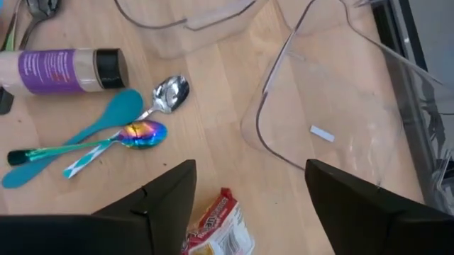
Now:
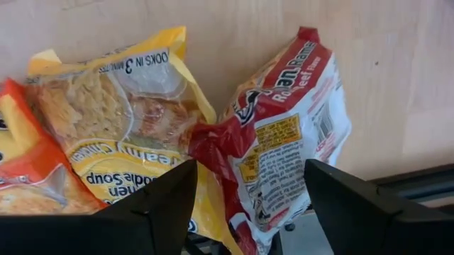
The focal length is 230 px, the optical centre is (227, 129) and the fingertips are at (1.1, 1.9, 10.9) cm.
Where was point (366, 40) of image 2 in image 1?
[266, 192]
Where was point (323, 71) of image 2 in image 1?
[227, 216]
